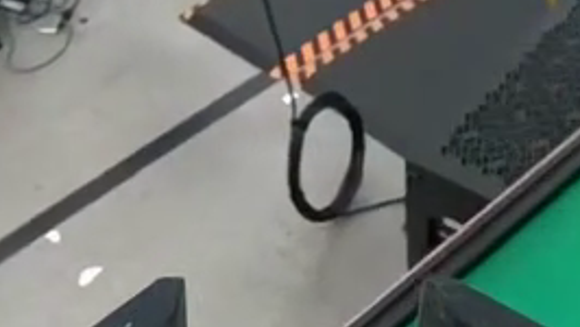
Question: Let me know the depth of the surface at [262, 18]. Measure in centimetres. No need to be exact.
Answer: About 222 centimetres.

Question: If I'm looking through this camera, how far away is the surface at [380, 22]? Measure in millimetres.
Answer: About 2094 millimetres.

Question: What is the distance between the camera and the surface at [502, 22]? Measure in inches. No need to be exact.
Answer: About 79 inches.

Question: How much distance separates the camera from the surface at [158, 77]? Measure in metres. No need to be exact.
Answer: About 2.11 metres.

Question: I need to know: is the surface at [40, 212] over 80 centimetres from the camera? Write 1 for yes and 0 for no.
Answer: 1

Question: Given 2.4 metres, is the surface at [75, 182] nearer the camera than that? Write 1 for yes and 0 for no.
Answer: 1

